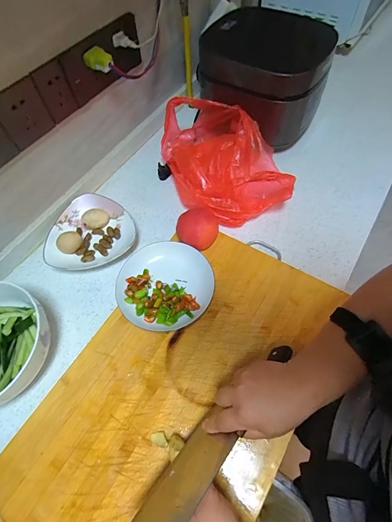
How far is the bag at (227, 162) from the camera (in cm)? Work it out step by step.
Edge pixels: (172, 177), (295, 177)
Actual size ≈ 27.5 cm
Apparent size = 295 − 172 = 123 px
Focal length ≈ 280 px
Depth = focal length × actual size ÷ apparent size = 280 × 27.5 ÷ 123 = 62.6 cm
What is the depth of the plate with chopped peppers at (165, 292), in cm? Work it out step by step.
Edge pixels: (115, 287), (214, 287)
Actual size ≈ 18.5 cm
Apparent size = 214 − 115 = 99 px
Depth = focal length × actual size ÷ apparent size = 280 × 18.5 ÷ 99 = 52.3 cm
